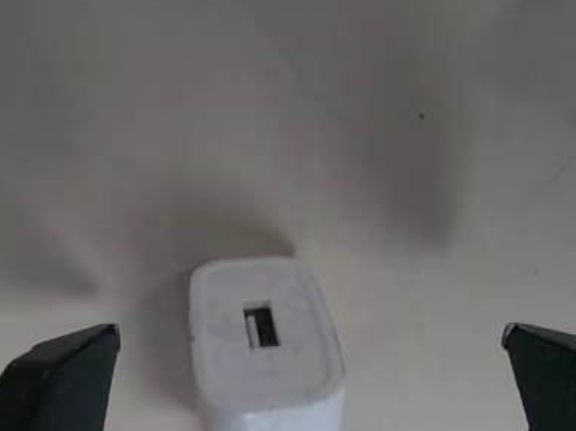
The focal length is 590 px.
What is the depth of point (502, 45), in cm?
9.5
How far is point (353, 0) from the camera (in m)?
0.088
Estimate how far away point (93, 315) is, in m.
0.117
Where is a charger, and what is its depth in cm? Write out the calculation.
Position in the image: (267, 404)
Edges: (203, 419), (343, 404)
Size in pixels = sqrt((343 - 203)^2 + (419 - 404)^2) = 141 px
True size: about 2.3 cm
Distance = focal length * true size / size in pixels = 590 * 2.3 / 141 = 9.6 cm
